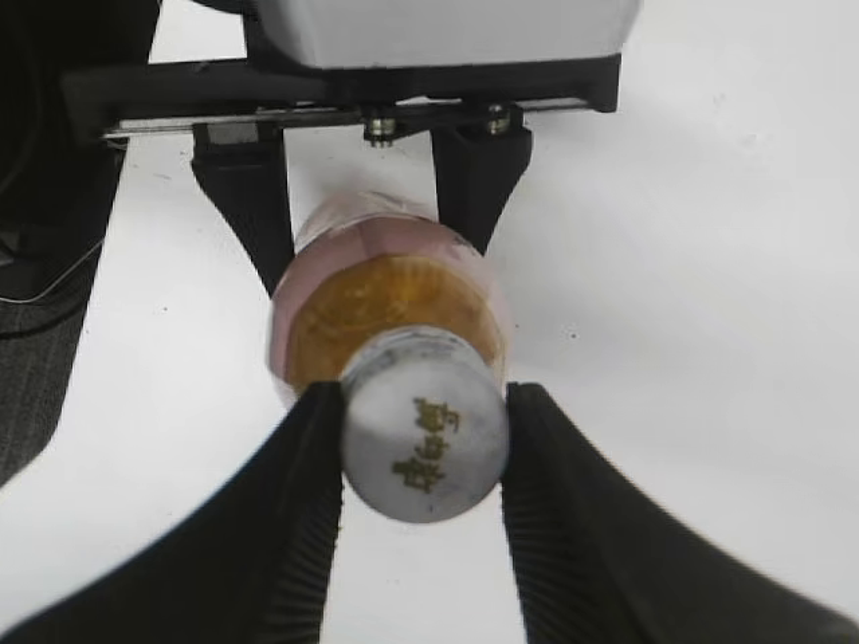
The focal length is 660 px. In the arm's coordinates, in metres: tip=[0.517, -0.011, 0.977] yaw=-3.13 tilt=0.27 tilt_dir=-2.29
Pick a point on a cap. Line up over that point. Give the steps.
Cap: at (426, 447)
Going straight down, the gripper lands at: (426, 435)
Error right in the picture: about -0.003 m
Error up in the picture: about 0.005 m
Picture right, in the arm's axes = (cos(yaw), sin(yaw)) = (cos(-3.13), sin(-3.13)) = (-1.000, -0.012)
Picture up, in the arm's axes = (-sin(yaw), cos(yaw)) = (0.012, -1.000)
Move = error right * picture right + error up * picture up = -0.003 * (-1.000, -0.012) + 0.005 * (0.012, -1.000) = (0.003, -0.005) m
Goal = tip + move = (0.517, -0.011) + (0.003, -0.005) = (0.520, -0.016) m
Distance to move = sqrt(0.003^2 + (-0.005)^2) = 0.006 m
Lined up to begin with (within 0.02 m)? 0.006 < 0.02, so yes
